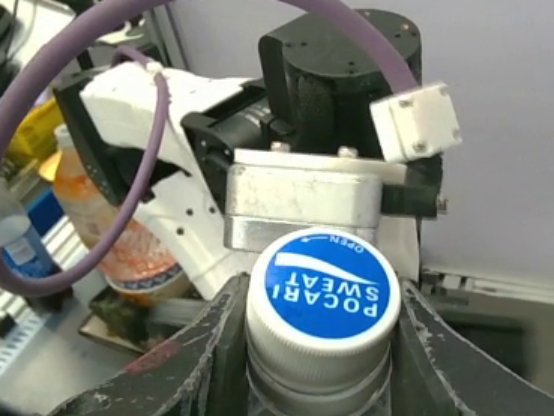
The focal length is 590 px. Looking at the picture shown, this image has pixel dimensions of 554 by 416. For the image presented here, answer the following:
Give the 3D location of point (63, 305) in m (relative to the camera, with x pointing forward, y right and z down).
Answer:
(0.866, -0.299, 0.138)

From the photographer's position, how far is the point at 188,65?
786 mm

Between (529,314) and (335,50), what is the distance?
577mm

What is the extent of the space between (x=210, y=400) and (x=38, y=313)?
85.1 centimetres

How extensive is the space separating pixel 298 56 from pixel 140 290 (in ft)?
1.85

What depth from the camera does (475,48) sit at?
1.981 ft

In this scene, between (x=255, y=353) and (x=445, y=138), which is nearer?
(x=255, y=353)

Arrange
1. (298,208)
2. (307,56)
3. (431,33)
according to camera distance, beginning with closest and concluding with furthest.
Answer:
(298,208)
(307,56)
(431,33)

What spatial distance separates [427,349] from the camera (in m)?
0.10

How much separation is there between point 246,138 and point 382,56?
15.3 cm

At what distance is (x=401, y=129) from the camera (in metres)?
0.16

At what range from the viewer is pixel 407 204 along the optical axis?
0.16 meters

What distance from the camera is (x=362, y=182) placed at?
151 mm

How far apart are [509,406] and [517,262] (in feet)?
2.52

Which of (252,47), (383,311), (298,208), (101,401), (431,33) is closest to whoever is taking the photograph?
(101,401)

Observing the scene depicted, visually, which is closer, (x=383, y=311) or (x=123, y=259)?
(x=383, y=311)

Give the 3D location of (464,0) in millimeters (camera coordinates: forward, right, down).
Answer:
(575, 189, -209)

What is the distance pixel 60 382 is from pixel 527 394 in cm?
77.6

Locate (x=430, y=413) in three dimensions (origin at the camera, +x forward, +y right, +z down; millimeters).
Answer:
(80, 21, 29)

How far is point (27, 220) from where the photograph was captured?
0.79 meters

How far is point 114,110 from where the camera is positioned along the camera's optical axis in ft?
1.43

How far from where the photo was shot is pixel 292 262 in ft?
0.39

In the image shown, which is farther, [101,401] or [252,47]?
[252,47]
